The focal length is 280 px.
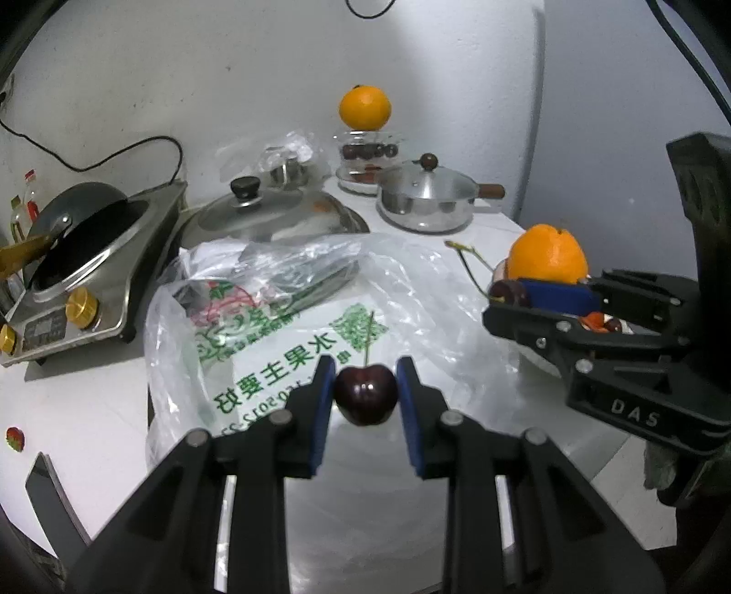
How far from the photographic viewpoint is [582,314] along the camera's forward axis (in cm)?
12.5

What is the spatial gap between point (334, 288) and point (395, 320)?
7.8 centimetres

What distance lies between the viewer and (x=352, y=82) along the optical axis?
1.604 ft

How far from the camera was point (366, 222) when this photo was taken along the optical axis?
0.441 metres

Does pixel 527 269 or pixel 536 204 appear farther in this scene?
pixel 536 204

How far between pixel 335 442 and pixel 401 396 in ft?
0.377

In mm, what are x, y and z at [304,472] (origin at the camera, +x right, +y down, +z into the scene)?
(-16, 48, 65)

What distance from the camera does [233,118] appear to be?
46.2 centimetres

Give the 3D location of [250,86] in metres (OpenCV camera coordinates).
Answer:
(-0.237, -0.438, 0.428)

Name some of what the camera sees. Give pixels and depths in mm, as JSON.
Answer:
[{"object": "printed plastic bag", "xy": [292, 338], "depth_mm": 264}, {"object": "dark red cherry", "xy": [365, 396], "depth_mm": 105}]

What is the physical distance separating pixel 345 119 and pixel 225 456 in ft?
1.708

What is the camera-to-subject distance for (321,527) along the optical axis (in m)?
0.137

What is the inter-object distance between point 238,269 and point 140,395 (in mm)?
170

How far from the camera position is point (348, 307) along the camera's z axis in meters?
0.293

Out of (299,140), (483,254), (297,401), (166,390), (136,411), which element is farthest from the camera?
(299,140)

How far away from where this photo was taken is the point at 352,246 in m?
0.253

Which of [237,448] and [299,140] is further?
[299,140]

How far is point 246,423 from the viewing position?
7.74 inches
